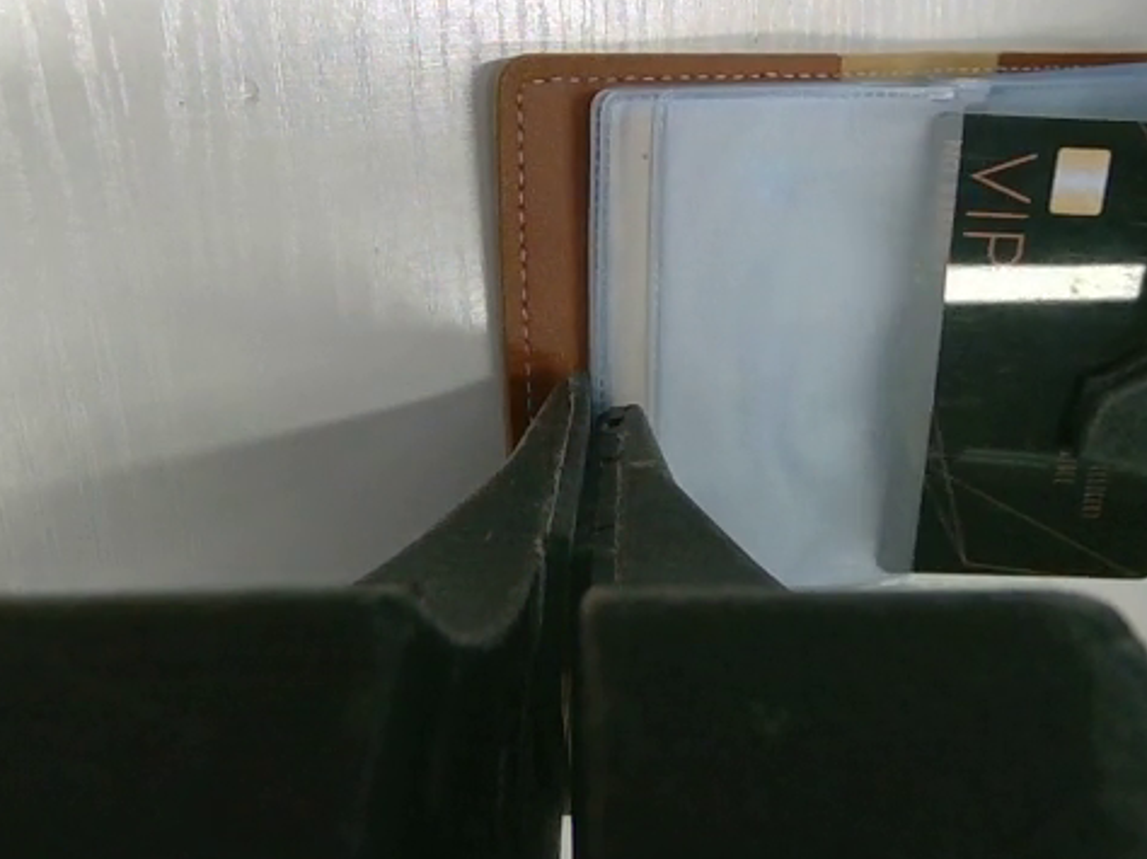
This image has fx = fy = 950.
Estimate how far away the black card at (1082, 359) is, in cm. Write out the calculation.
Real size ≈ 8.3 cm
Edges: (1058, 573), (1110, 121)
Size in the image = √((1110 − 1058)² + (573 − 121)²) = 455 px
Distance = focal length × real size / size in the image = 950 × 8.3 / 455 = 17.3 cm
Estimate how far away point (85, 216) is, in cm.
11.6
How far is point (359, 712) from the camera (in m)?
0.03
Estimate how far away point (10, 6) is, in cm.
10.8
